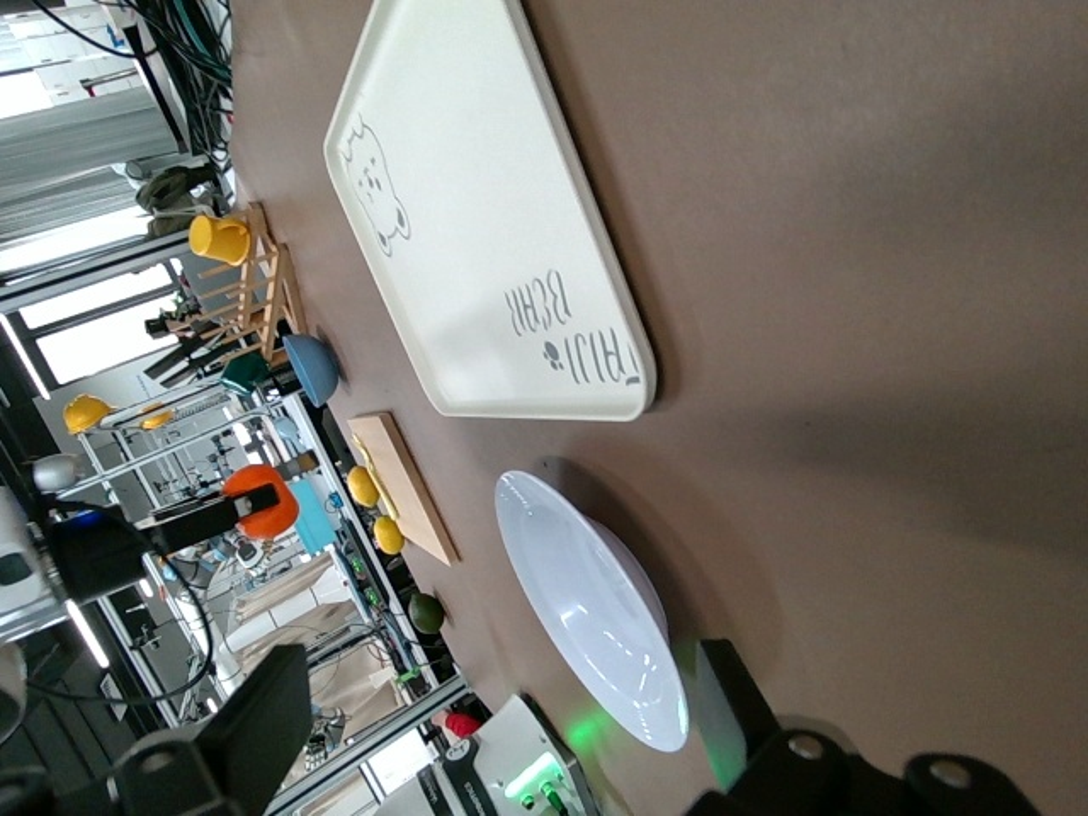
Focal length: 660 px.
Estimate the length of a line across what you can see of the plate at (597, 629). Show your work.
Physical span ≈ 20.6 cm
Edges: (508, 472), (686, 738)
Span in the image = √((686 − 508)² + (738 − 472)²) = 320 px
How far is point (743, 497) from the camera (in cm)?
30.3
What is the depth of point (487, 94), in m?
0.333
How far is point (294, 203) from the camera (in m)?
0.852
